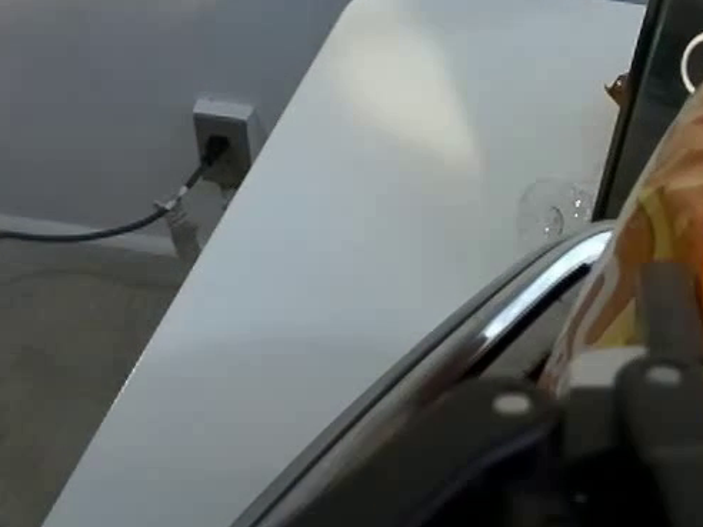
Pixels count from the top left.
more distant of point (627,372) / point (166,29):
Point (166,29)
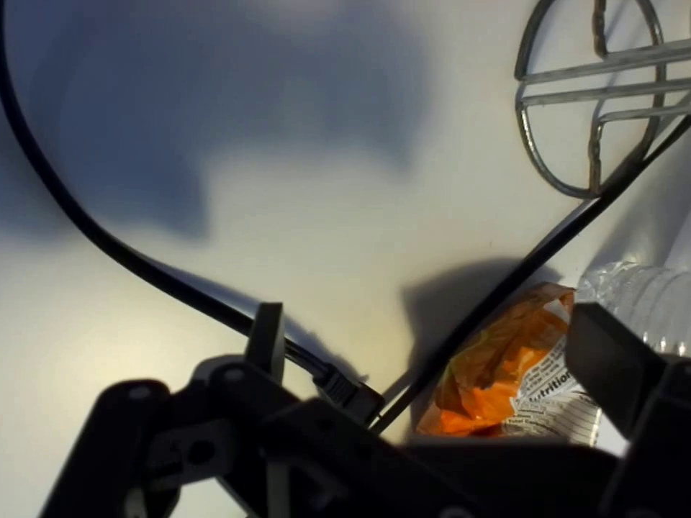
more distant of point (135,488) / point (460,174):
Point (460,174)
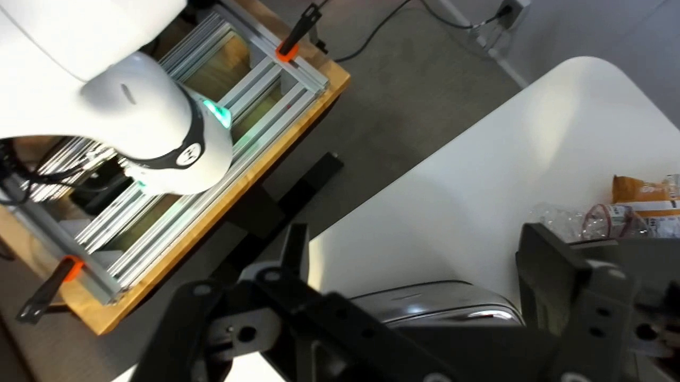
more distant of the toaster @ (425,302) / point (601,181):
Point (601,181)
